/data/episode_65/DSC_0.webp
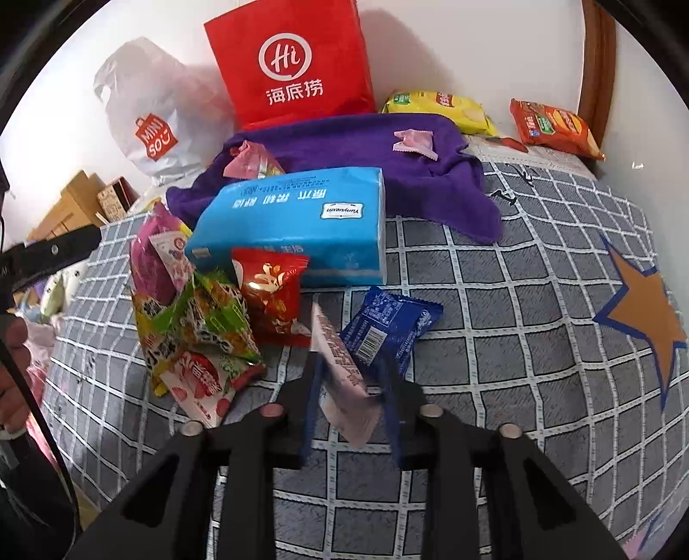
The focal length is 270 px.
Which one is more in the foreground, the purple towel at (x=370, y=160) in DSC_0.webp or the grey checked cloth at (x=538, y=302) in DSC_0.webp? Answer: the grey checked cloth
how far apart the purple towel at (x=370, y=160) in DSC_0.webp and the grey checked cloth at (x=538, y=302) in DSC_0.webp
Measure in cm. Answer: 25 cm
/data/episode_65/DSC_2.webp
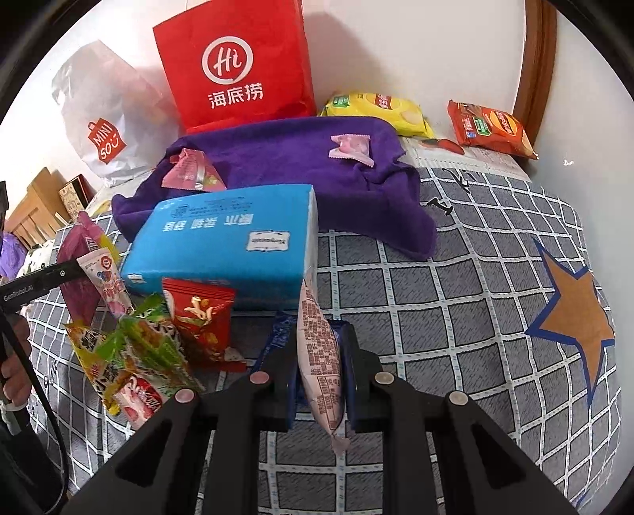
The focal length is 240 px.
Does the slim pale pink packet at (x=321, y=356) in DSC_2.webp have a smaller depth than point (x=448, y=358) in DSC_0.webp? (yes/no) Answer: yes
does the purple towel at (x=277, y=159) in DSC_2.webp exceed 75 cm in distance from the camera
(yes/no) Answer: no
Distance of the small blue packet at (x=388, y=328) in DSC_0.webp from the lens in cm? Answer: 16 cm
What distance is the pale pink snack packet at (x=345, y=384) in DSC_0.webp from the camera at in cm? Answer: 10 cm
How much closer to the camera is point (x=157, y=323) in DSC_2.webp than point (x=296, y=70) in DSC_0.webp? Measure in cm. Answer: 16 cm
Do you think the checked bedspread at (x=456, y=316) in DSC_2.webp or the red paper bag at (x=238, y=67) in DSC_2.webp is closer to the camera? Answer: the checked bedspread
